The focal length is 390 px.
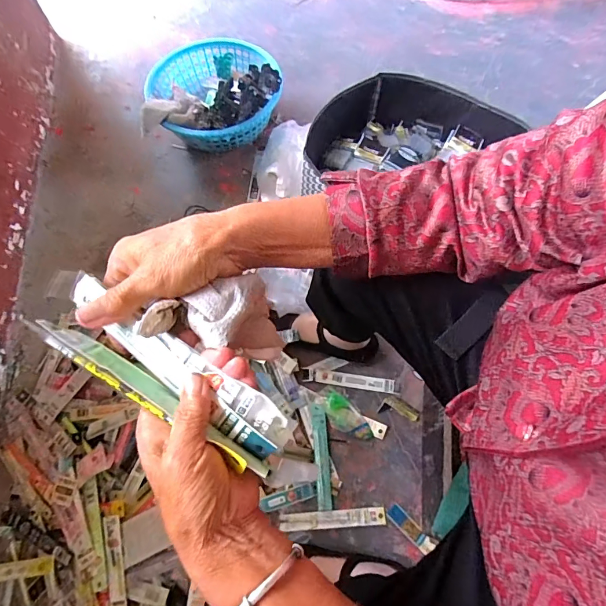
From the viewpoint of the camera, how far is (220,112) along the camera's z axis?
2.956ft

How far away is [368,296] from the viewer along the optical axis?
408 mm

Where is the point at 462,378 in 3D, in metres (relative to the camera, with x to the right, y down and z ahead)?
(0.160, 0.075, 0.393)

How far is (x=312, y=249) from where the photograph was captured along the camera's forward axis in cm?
30.2

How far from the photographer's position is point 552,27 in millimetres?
1198

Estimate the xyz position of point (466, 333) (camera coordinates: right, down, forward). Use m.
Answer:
(0.157, 0.030, 0.374)

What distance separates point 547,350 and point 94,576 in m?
0.740

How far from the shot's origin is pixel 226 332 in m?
0.261

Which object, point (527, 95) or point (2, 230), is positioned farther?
point (527, 95)

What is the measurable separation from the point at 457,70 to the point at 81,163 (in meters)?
1.091

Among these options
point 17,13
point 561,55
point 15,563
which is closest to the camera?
point 15,563

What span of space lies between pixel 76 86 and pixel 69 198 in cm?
42.2

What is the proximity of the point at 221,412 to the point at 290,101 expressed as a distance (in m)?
1.046

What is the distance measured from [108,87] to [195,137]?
0.471 meters

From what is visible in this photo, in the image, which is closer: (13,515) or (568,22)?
(13,515)

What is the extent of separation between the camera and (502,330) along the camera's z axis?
0.274 metres

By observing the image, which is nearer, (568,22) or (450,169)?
(450,169)

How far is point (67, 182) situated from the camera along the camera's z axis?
101.3 centimetres

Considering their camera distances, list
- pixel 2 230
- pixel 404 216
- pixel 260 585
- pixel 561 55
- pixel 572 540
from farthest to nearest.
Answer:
pixel 561 55
pixel 2 230
pixel 404 216
pixel 260 585
pixel 572 540

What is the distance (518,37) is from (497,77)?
20.1 cm

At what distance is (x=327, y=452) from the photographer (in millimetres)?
702

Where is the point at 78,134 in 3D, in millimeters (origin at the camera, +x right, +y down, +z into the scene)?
(-626, -471, 1089)

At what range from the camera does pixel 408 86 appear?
0.845m
